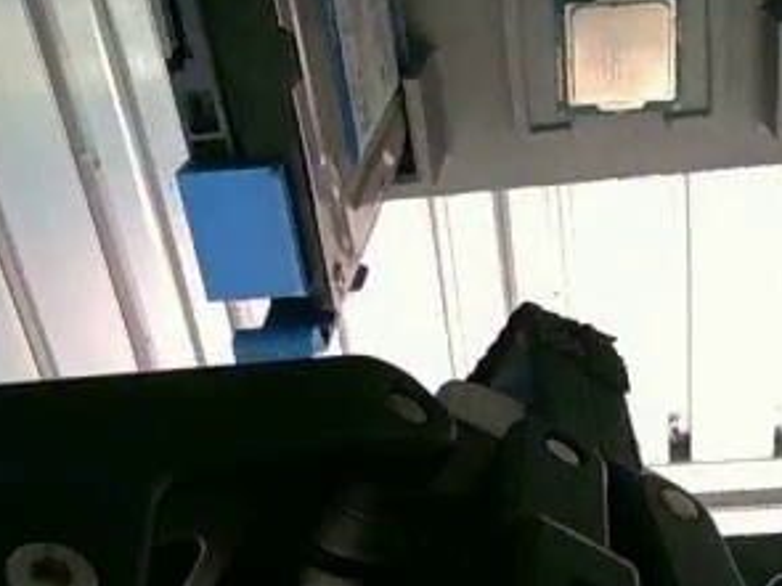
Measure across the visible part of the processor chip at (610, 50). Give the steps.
Actual size ≈ 3.3 cm
Edges: (563, 50), (674, 50)
Size in pixels = 674 − 563 = 111 px
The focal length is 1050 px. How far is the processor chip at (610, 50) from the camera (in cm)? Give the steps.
Depth = focal length × actual size ÷ size in pixels = 1050 × 3.3 ÷ 111 = 31.2 cm
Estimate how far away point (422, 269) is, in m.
0.374
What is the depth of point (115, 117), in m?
0.351
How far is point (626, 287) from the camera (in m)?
0.375
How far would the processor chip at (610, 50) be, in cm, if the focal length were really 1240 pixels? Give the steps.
Depth = focal length × actual size ÷ size in pixels = 1240 × 3.3 ÷ 111 = 36.9 cm
